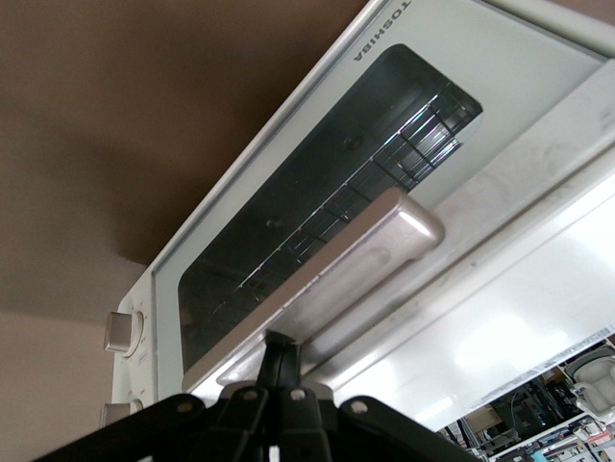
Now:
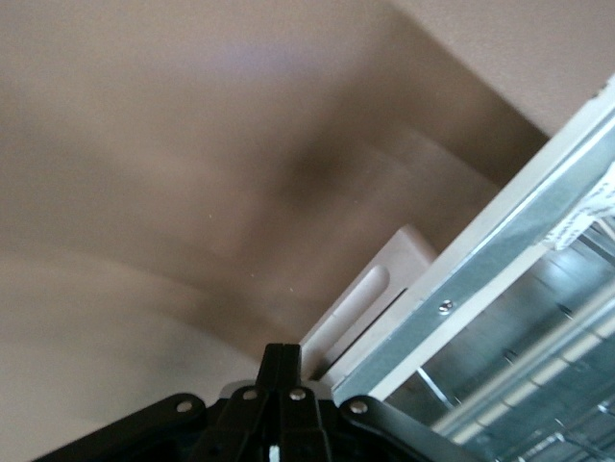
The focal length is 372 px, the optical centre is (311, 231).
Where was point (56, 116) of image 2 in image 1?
out of view
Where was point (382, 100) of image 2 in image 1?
out of view
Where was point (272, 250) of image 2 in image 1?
out of view
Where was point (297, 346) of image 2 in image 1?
on the gripper
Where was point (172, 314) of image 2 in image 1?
out of view
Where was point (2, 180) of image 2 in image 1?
out of view
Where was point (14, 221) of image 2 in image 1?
out of view
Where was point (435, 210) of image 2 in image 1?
out of view
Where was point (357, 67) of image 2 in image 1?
out of view
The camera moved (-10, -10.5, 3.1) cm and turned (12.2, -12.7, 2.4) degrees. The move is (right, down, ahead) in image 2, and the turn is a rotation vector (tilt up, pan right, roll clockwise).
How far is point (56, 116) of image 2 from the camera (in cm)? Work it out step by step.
In image 1: out of view, so can't triangulate
Depth ≈ 14.6 cm
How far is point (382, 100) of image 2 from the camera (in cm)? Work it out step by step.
In image 1: out of view, so can't triangulate
Depth ≈ 16.7 cm
